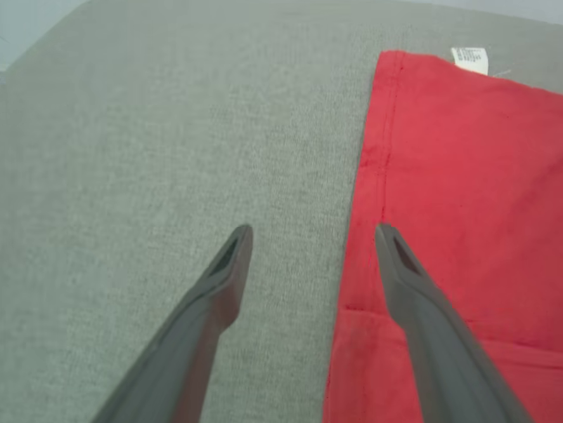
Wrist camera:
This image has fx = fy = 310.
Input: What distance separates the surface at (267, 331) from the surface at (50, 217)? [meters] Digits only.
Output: 0.145
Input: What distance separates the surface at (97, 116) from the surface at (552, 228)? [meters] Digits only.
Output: 0.304
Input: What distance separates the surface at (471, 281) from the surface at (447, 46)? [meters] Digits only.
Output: 0.213
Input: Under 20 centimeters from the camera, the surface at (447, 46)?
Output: nope
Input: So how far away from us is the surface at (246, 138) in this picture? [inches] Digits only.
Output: 8.0
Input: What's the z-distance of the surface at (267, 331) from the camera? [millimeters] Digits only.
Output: 148
